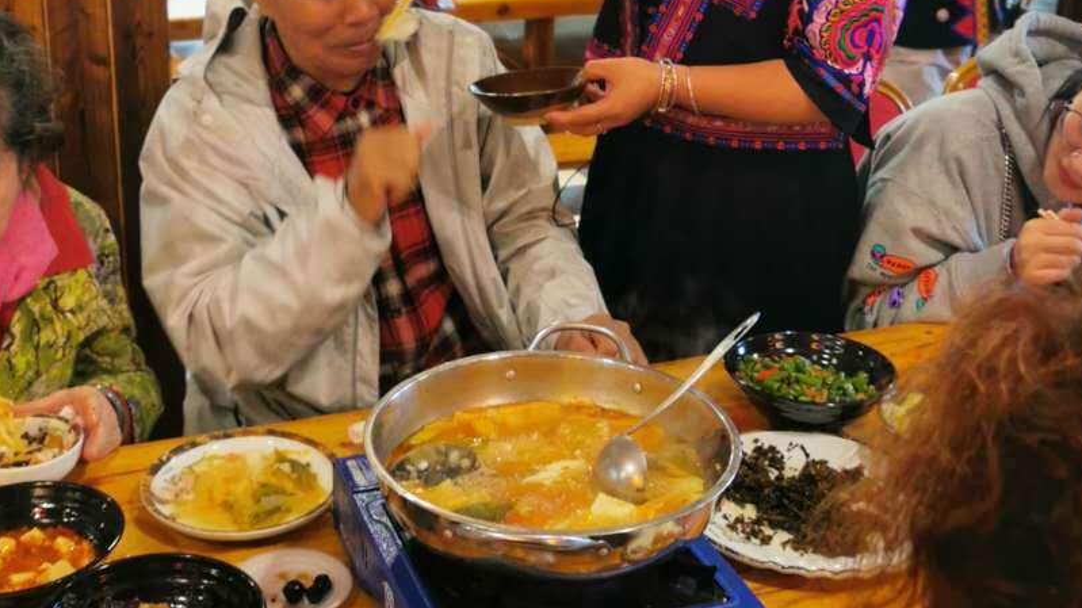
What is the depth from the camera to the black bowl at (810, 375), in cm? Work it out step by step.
Edge pixels: (728, 371), (895, 379)
Real size across the view: about 25.0 cm
Apparent size = sqrt((895 - 728)^2 + (379 - 371)^2) = 167 px
Focal length: about 1350 px
Depth = focal length * real size / apparent size = 1350 * 25.0 / 167 = 202.1 cm
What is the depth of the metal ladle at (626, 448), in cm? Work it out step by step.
Edge pixels: (747, 318), (622, 498)
Real size across the view: about 23.7 cm
Apparent size = sqrt((747 - 622)^2 + (498 - 318)^2) = 219 px
Depth = focal length * real size / apparent size = 1350 * 23.7 / 219 = 146.1 cm
